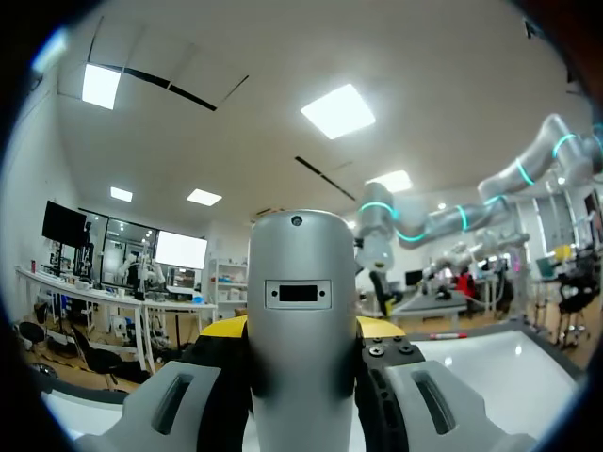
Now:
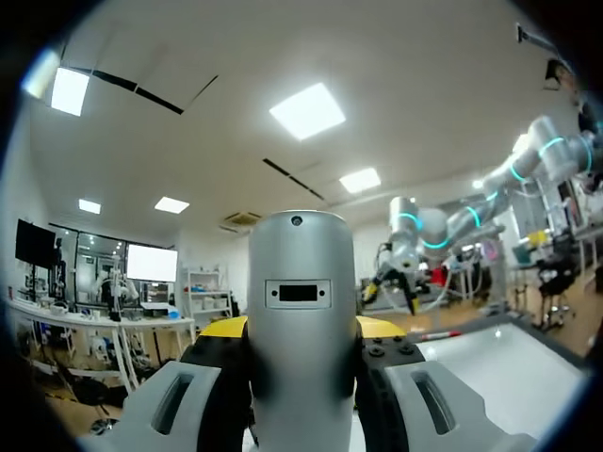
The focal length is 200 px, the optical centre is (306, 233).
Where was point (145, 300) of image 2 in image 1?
[171, 284]
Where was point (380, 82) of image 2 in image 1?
[407, 83]
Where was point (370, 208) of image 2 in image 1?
hidden
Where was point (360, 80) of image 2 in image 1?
[388, 81]
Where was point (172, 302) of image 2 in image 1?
[198, 289]
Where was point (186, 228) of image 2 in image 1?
[217, 220]
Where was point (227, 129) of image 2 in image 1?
[260, 127]
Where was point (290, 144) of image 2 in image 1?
[321, 143]
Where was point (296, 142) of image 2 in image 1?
[327, 142]
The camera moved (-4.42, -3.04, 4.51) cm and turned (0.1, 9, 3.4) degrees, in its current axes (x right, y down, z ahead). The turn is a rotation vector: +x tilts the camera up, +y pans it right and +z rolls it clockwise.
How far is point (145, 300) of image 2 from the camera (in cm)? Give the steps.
Same point in image 1: (171, 284)
Lens distortion: too large to triangulate
Depth by eye ≈ 148.0 cm
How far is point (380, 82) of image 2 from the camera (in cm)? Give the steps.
Same point in image 1: (407, 83)
Lens distortion: too large to triangulate
Depth by eye ≈ 143.0 cm
